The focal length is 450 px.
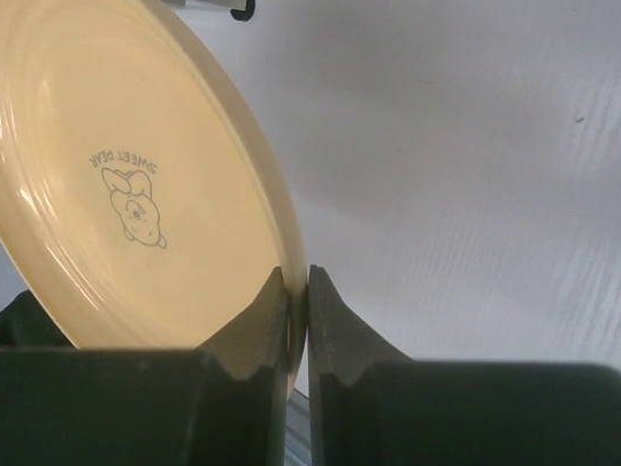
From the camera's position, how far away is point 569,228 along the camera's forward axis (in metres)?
0.227

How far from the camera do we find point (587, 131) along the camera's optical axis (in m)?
0.213

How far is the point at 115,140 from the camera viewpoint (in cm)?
17.3

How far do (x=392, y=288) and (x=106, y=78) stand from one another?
0.217 metres

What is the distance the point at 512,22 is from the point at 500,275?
13.4 cm

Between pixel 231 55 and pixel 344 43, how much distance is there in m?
0.115

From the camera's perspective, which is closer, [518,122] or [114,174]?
[114,174]

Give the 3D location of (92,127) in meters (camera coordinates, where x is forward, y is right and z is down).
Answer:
(0.178, -0.088, -0.043)

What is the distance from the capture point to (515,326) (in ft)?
0.838

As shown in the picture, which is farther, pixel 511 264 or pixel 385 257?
pixel 385 257

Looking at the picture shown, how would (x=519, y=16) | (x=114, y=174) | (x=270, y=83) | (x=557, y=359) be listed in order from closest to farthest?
(x=114, y=174) → (x=519, y=16) → (x=557, y=359) → (x=270, y=83)

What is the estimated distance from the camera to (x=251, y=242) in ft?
0.504

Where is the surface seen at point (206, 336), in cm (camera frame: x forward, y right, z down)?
(20.0, -4.7, 4.6)

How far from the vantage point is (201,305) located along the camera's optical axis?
0.631ft

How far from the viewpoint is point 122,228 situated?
200mm

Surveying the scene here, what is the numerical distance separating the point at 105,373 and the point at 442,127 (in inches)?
10.06

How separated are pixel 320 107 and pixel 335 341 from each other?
254 millimetres

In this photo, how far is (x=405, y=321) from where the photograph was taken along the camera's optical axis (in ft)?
1.000

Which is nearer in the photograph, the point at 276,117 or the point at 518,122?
the point at 518,122

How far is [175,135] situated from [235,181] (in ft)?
0.094

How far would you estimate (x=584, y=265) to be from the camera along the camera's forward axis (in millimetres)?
226

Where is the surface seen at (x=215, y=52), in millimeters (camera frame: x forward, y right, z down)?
(375, -81, -153)

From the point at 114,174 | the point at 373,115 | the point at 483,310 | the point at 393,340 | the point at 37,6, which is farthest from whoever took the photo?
the point at 393,340
